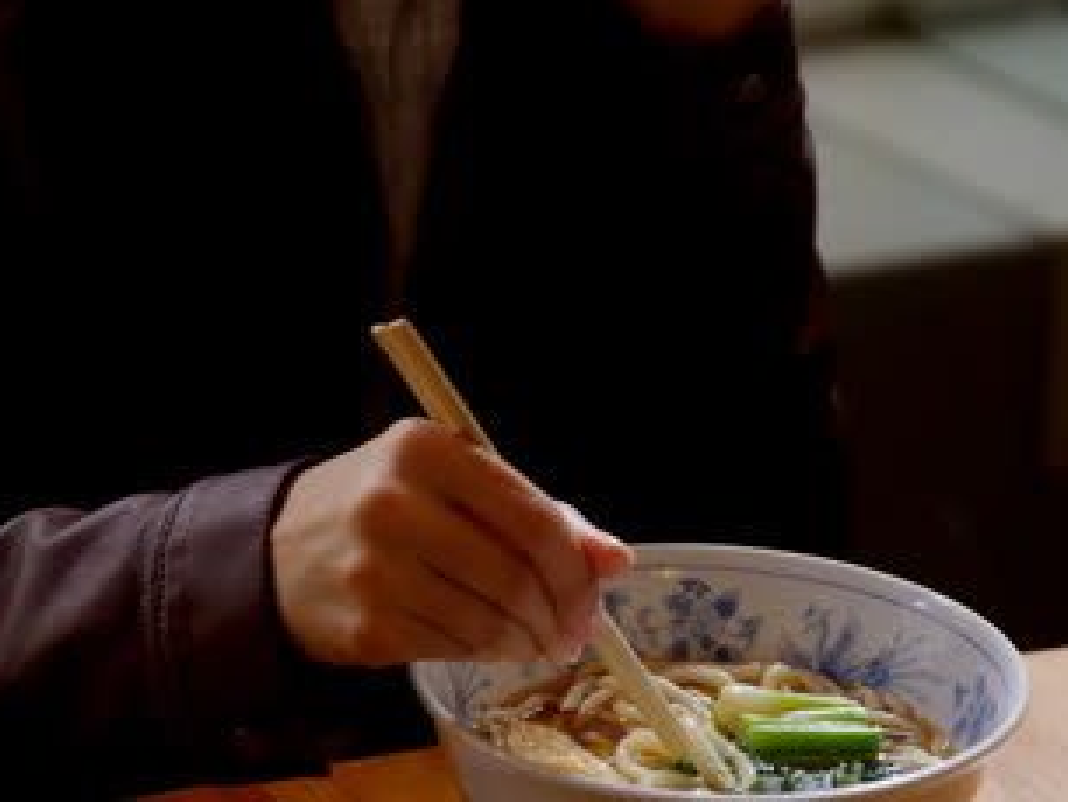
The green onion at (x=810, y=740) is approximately 0.5 inches in width.
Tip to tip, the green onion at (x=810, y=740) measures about 2.0 inches.
